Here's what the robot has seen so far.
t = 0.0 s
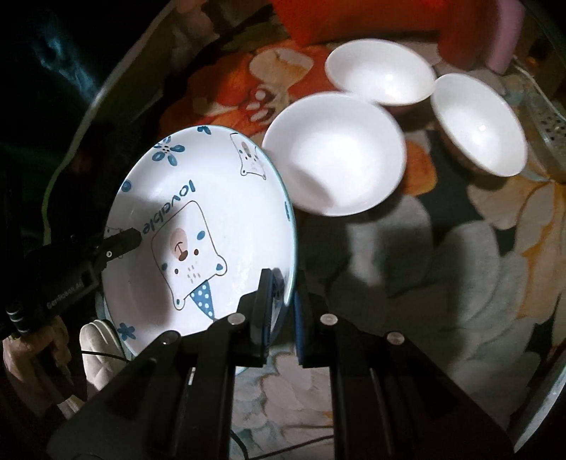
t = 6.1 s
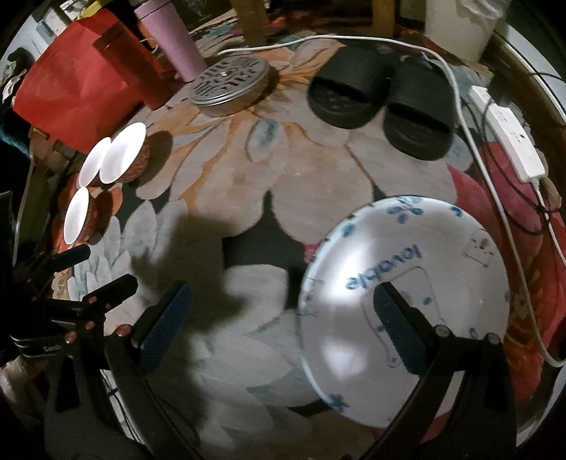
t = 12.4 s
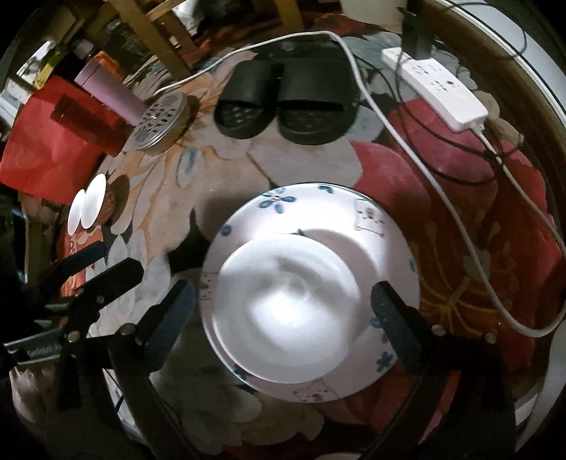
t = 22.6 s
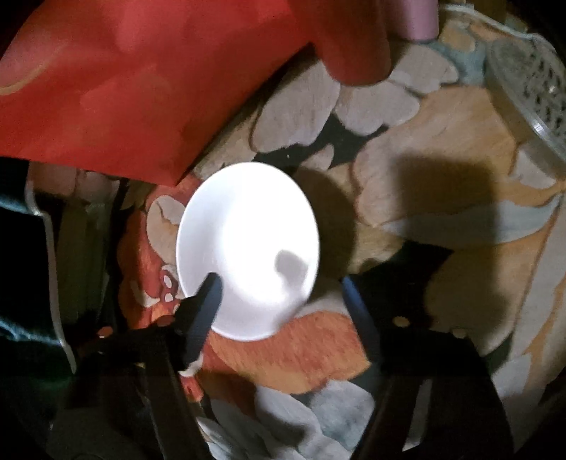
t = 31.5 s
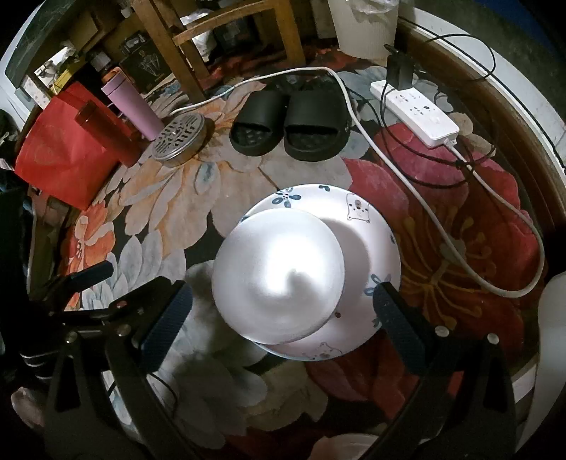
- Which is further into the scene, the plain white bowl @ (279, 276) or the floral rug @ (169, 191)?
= floral rug
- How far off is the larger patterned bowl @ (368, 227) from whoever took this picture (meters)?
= 0.222
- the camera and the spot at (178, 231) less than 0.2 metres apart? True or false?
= False
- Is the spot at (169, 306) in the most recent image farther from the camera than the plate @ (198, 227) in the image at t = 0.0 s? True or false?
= False
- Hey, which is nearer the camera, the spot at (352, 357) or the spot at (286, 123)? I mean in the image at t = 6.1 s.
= spot at (352, 357)
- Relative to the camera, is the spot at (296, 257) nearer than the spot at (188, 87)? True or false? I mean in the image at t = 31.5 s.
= True
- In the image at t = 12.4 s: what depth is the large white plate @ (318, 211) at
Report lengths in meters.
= 0.194
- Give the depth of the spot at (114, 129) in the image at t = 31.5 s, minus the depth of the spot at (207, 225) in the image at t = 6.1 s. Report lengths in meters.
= 0.139
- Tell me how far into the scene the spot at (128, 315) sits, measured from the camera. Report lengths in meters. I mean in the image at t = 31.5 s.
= 0.093
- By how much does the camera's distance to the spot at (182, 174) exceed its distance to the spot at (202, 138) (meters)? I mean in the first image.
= 0.022
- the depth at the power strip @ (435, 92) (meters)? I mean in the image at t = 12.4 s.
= 0.198
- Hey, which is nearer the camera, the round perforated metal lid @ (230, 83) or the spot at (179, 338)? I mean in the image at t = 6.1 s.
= spot at (179, 338)
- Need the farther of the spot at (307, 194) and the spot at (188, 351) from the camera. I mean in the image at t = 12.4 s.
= spot at (188, 351)
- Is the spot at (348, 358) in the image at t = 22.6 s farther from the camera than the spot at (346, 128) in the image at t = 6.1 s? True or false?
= False
